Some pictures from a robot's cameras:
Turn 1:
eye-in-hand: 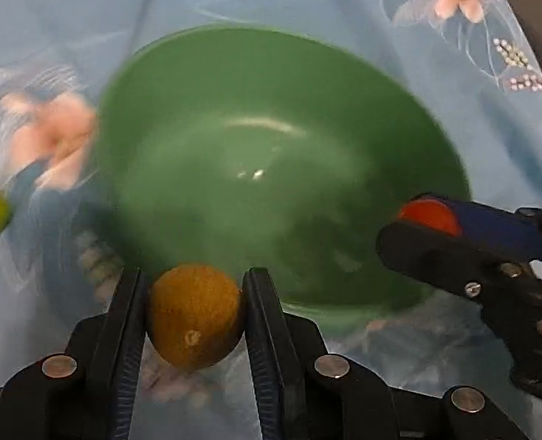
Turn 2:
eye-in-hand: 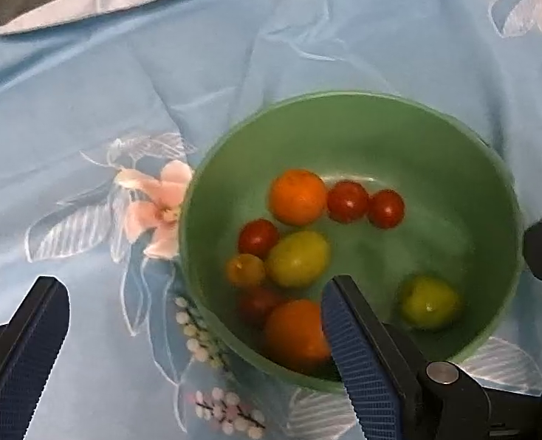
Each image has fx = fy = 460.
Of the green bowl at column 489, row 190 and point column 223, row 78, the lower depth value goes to the green bowl at column 489, row 190.
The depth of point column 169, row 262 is twenty-nine centimetres.
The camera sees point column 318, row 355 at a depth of twenty-five centimetres.
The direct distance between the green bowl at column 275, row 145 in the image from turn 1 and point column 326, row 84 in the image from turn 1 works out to six centimetres.
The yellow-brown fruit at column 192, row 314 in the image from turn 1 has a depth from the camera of eleven centimetres.
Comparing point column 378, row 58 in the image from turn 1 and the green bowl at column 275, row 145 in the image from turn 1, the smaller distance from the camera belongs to the green bowl at column 275, row 145 in the image from turn 1.
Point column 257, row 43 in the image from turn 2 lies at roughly forty-two centimetres from the camera.
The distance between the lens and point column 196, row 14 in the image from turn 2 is fifty centimetres.
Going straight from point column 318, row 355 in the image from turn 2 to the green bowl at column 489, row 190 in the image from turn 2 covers fifteen centimetres.
